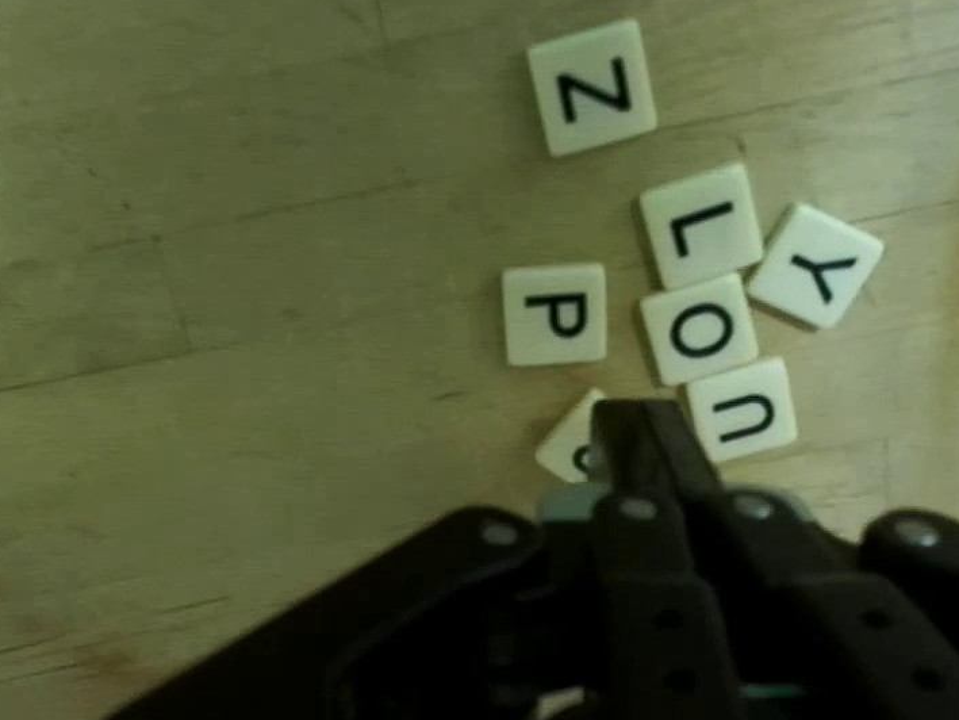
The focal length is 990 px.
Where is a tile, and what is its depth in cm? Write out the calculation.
Position in the image: (586, 66)
Opposite edges: (580, 32), (607, 143)
Apparent span = √((607 − 580)² + (143 − 32)²) = 114 px
Real span ≈ 1.9 cm
Distance = focal length × real span / apparent span = 990 × 1.9 / 114 = 16.5 cm
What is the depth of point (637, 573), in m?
0.11
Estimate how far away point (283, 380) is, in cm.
19.2
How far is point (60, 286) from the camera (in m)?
0.18
